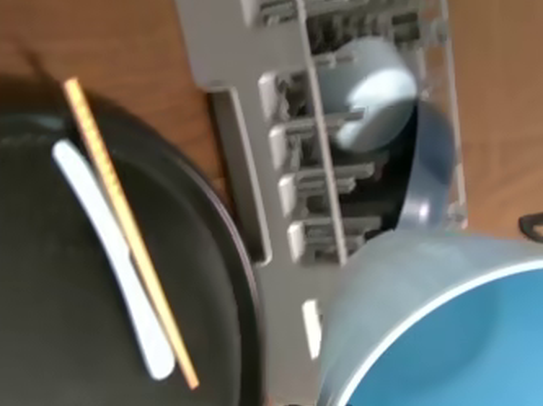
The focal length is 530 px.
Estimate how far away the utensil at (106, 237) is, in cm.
35.9
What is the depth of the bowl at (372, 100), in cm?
53.0
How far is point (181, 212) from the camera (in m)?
0.400
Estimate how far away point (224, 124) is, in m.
0.437
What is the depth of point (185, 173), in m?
0.384
